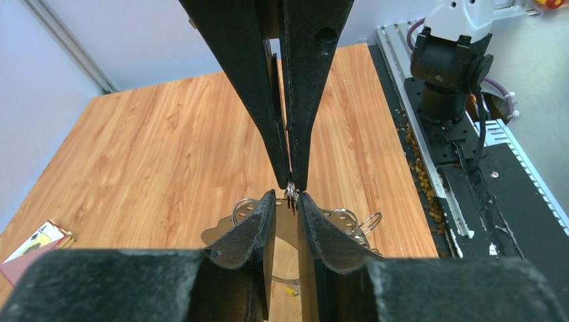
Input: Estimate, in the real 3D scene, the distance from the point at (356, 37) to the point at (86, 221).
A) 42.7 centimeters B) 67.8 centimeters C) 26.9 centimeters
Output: B) 67.8 centimeters
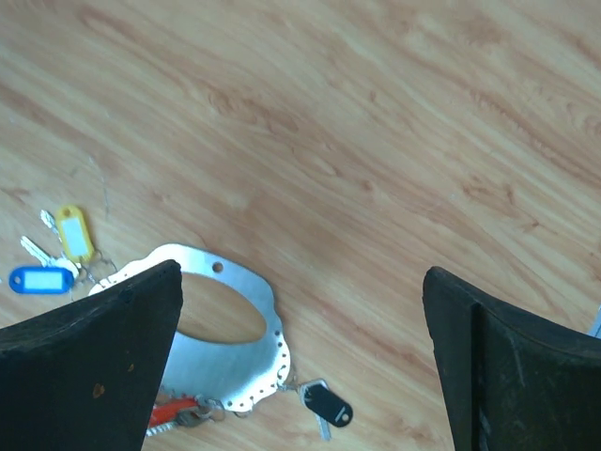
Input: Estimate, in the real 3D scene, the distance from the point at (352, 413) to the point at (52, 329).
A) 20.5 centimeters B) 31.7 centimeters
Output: B) 31.7 centimeters
